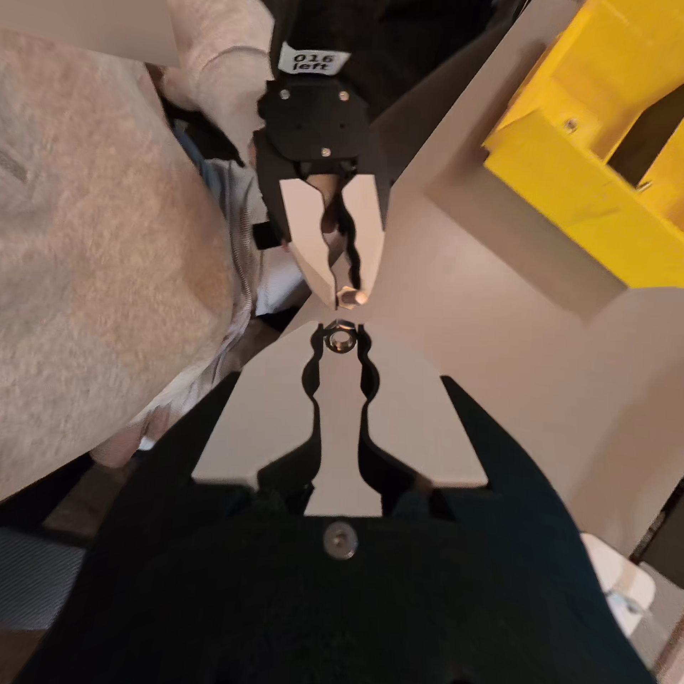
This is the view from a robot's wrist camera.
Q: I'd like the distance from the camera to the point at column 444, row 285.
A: 0.361 metres
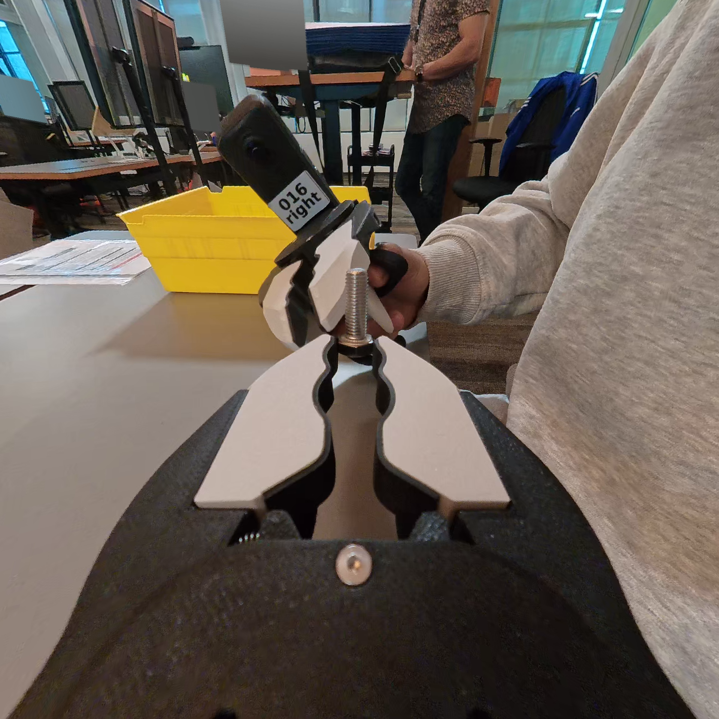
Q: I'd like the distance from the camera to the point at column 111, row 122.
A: 0.823 metres
